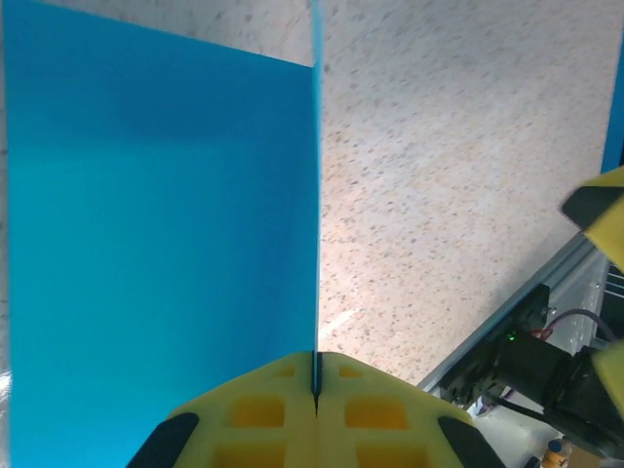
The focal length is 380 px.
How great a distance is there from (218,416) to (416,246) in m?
0.251

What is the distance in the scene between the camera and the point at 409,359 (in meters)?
0.336

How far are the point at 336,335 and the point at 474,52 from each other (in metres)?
0.224

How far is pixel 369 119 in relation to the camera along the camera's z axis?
22.8 centimetres

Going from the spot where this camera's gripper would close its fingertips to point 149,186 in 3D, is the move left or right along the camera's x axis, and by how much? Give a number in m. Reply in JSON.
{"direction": "left", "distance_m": 0.073}

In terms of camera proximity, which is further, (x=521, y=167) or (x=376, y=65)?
(x=521, y=167)

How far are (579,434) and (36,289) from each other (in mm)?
419

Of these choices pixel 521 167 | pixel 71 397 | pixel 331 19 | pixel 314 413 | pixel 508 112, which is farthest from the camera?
pixel 521 167

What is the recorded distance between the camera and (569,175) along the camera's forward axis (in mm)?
424

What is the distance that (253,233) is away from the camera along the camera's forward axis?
202 mm

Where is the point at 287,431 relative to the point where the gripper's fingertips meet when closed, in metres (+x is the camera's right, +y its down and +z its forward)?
(-0.005, -0.003, -0.034)

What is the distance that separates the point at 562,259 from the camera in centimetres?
48.5

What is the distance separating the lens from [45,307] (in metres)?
0.157

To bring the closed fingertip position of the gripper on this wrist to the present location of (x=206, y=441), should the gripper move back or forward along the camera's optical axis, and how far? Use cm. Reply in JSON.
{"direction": "back", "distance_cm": 3.7}

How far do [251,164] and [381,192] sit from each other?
0.325 feet

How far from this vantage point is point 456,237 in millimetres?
322

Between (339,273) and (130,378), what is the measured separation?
13.4cm

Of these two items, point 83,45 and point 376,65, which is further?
point 376,65

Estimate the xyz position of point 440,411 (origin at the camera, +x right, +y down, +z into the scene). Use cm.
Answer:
(2.2, 3.0, 6.4)

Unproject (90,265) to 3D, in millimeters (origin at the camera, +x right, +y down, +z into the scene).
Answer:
(-96, 14, 163)

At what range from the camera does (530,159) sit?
1.184 ft

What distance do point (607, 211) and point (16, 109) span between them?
25.1 centimetres

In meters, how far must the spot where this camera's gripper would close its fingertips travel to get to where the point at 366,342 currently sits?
0.208

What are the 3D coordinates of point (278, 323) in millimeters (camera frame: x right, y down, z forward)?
(-20, 53, 225)

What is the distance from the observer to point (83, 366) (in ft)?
0.561

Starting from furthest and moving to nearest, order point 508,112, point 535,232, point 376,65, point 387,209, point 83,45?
1. point 535,232
2. point 508,112
3. point 387,209
4. point 376,65
5. point 83,45
